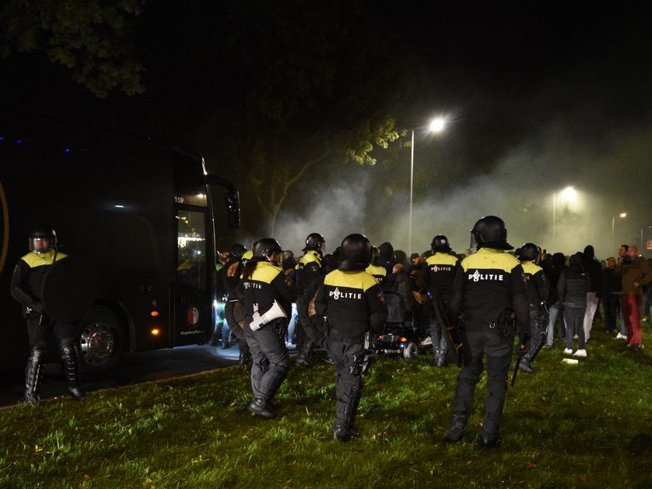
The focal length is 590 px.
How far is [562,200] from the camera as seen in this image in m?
62.6

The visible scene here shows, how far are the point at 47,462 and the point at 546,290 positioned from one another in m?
7.02

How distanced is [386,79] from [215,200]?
897 centimetres

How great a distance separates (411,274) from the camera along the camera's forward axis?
10.8 m

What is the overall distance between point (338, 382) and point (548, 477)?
203cm

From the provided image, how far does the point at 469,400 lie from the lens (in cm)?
556

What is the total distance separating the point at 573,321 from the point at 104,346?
8.10m

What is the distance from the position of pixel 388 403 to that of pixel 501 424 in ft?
4.59

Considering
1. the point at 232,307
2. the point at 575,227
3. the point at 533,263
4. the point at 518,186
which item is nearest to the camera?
the point at 232,307

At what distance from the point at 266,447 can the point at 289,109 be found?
674 inches

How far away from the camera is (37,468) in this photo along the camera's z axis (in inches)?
191

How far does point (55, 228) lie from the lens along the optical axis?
27.6ft

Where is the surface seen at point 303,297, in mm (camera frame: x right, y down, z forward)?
(-284, 686, 7655)

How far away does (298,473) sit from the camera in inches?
188

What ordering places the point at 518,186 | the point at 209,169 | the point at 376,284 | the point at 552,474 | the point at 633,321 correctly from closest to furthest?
the point at 552,474, the point at 376,284, the point at 633,321, the point at 209,169, the point at 518,186

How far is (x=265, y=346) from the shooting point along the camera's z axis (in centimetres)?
632

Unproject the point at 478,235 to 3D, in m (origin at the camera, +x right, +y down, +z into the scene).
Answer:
(1.49, -0.08, 5.71)

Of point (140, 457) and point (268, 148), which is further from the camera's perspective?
point (268, 148)

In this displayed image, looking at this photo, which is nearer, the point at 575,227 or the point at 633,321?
the point at 633,321

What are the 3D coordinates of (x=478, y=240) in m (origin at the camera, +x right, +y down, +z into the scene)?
(1.50, -0.04, 5.74)

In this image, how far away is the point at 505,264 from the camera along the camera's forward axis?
17.8 ft

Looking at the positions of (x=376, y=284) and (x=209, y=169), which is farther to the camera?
(x=209, y=169)

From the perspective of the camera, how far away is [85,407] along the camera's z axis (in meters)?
6.73
